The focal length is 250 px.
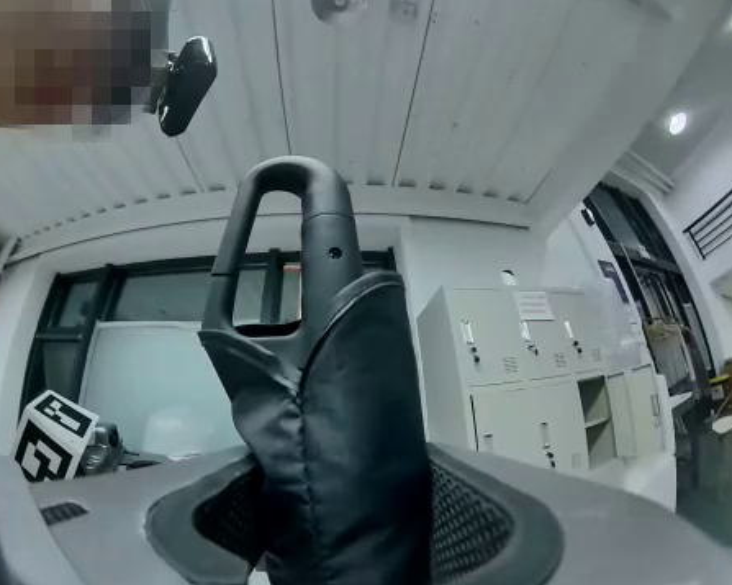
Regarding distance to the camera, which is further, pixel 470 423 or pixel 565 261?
pixel 565 261

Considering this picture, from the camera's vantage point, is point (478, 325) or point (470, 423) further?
point (478, 325)

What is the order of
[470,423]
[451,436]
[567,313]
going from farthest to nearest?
[567,313]
[451,436]
[470,423]

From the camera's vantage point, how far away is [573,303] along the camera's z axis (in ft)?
3.579

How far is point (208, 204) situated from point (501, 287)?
1.992 meters

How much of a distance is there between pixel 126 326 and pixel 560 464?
289.4 cm

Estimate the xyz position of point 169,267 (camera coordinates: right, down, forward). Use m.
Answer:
(-1.714, -0.257, 1.810)

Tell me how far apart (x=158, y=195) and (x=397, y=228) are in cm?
192.7

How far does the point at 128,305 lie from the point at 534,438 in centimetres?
296.0

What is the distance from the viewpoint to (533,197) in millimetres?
1913

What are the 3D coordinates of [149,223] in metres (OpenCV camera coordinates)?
(-1.689, -0.593, 1.542)

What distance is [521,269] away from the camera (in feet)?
5.769

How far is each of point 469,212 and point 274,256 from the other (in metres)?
1.571

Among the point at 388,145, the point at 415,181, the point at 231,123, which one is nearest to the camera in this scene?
the point at 231,123

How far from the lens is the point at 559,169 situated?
5.214 ft

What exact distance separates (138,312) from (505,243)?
10.279 feet

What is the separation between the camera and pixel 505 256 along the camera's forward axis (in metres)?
1.798

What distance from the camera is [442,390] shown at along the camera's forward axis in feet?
3.260

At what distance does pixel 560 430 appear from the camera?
0.775 m

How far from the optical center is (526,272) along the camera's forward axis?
174.7 centimetres

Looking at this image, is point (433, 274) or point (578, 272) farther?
point (578, 272)

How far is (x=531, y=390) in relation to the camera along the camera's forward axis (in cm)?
84.8

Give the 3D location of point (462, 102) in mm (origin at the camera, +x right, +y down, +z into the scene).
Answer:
(587, -1158, 1278)
